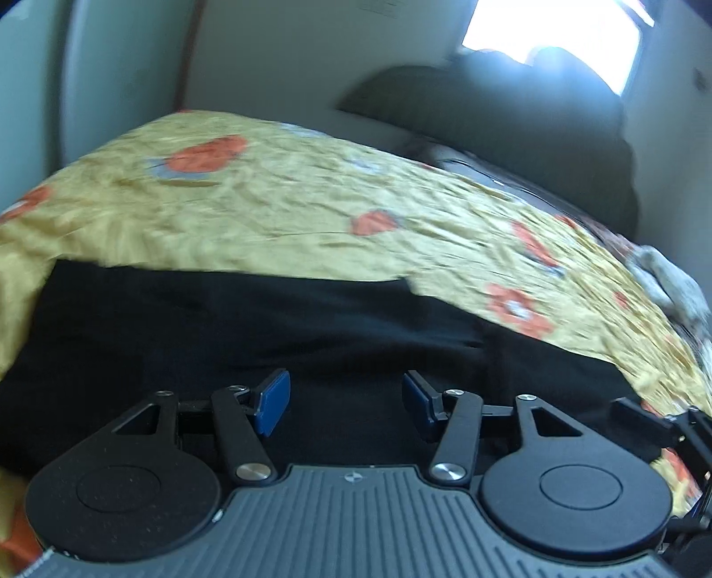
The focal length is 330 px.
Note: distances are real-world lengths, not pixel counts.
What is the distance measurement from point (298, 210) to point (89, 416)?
313 mm

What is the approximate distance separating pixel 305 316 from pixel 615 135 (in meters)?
2.07

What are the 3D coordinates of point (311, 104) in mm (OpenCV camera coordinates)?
(-175, -849, 1271)

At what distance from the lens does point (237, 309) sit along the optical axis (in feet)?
0.71

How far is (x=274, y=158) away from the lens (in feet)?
1.59

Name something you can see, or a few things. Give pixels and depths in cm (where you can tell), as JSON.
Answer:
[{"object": "dark headboard", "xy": [512, 125], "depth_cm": 129.5}, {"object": "yellow bedspread", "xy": [311, 213], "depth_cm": 38.4}, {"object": "light cloth", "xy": [667, 285]}, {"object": "bright window", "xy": [556, 40]}]

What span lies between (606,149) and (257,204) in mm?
1969

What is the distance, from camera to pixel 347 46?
1.11 metres

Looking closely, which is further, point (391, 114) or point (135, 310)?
point (391, 114)

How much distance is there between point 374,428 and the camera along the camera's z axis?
0.18 m

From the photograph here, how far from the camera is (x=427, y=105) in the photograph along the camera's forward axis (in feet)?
4.14

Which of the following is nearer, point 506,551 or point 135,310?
point 506,551

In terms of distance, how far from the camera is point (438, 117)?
129.6 centimetres

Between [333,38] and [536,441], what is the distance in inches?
59.94

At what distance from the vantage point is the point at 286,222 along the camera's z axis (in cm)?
34.9

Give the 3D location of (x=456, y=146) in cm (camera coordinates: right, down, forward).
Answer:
(48.4, -70.6, 137.3)

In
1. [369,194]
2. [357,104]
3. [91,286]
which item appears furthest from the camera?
[357,104]

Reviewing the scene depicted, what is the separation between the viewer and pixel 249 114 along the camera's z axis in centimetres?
127.8
